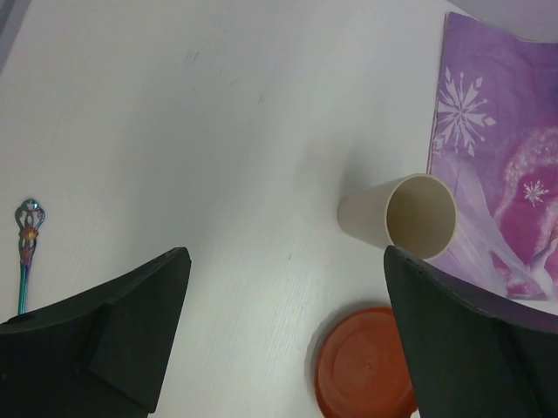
For a person standing opposite the camera and facing it, which side of the cup at (407,212) is the thin iridescent utensil at (30,213) on from their point of view, right or left? Right.
If a robot wrongly reported which side of the thin iridescent utensil at (30,213) the cup at (407,212) is on, what did it report, left or right? Left.
